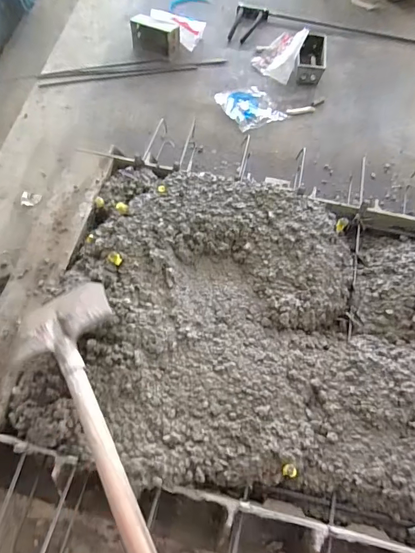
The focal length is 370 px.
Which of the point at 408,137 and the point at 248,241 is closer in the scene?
the point at 248,241

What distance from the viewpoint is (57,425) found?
0.854 metres

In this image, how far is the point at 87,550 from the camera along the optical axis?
37.74 inches

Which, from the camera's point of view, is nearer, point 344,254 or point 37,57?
point 344,254

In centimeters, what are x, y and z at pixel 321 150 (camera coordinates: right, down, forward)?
(46.0, -50.8, 150.1)

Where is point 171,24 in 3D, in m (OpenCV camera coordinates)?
(-0.159, -1.107, 1.633)

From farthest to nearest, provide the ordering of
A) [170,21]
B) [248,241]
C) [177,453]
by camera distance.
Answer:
[170,21], [248,241], [177,453]

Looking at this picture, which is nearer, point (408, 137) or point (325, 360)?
point (325, 360)

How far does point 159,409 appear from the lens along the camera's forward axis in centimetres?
89.4

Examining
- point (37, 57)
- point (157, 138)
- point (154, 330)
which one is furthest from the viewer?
point (37, 57)

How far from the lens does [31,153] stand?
4.700ft

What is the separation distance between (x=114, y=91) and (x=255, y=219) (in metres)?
0.919

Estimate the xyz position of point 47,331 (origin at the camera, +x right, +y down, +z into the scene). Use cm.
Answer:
(-32.1, 10.9, 74.6)

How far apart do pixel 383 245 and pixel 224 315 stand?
21.76 inches

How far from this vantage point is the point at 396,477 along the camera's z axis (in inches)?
33.58

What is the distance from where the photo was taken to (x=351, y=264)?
1.096 m

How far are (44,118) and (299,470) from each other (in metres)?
1.530

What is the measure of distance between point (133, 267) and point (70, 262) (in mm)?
197

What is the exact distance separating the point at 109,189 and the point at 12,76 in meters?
1.403

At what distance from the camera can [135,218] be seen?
3.507ft

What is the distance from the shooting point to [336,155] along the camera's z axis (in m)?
1.498

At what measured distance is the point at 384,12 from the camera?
182.4 centimetres

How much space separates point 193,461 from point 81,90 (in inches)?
57.36
